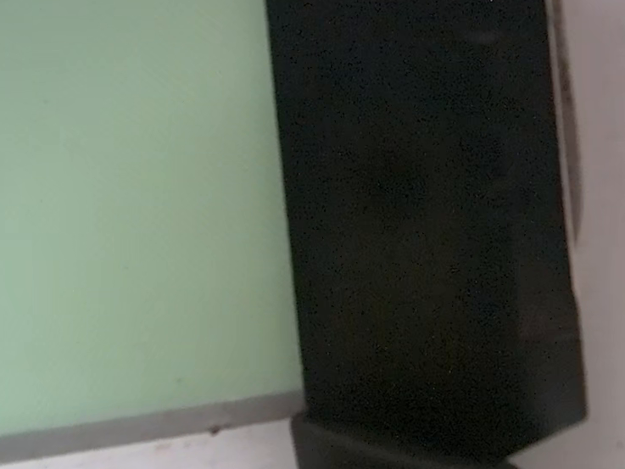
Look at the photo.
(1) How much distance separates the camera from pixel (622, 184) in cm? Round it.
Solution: 9 centimeters
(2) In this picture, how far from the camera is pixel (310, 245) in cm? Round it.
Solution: 9 centimeters
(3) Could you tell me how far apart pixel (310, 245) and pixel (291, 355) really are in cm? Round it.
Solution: 2 centimeters
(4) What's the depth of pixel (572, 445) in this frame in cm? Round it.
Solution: 9 centimeters
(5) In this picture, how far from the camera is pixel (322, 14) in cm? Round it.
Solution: 9 centimeters
